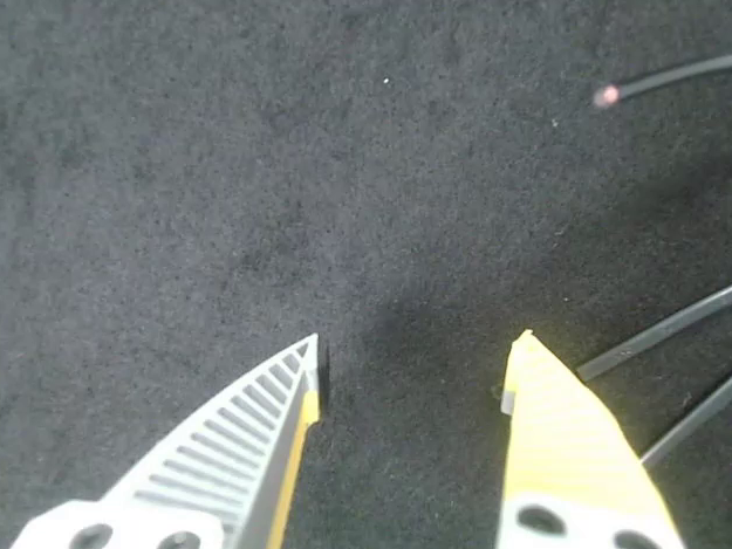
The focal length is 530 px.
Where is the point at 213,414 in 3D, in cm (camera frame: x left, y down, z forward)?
(2.8, 2.6, 9.8)

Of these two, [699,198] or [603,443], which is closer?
[603,443]

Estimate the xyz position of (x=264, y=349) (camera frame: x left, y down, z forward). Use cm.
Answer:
(2.9, 2.1, 15.1)

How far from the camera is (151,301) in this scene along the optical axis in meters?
0.149

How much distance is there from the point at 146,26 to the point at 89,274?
69 mm

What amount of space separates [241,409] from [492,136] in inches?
3.68

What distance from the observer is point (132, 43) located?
0.452 feet

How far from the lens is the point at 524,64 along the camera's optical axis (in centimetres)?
13.8

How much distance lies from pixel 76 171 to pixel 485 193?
0.111 meters

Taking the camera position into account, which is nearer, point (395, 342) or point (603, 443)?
point (603, 443)

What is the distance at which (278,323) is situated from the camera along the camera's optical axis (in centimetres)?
15.0

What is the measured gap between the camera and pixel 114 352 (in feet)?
0.498

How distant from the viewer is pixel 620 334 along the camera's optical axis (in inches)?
5.94

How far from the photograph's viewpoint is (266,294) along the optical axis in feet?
0.488

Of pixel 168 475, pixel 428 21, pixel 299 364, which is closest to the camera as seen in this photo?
pixel 168 475

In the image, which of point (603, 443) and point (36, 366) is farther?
point (36, 366)

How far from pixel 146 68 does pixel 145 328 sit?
71mm

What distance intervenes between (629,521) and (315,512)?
10.5 cm

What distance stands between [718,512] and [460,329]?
9.6 cm

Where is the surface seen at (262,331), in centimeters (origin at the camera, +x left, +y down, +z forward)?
(2.9, 1.6, 15.0)

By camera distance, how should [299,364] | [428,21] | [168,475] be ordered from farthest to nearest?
[428,21]
[299,364]
[168,475]

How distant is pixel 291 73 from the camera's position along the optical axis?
0.456 feet

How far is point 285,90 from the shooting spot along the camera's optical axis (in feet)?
0.458
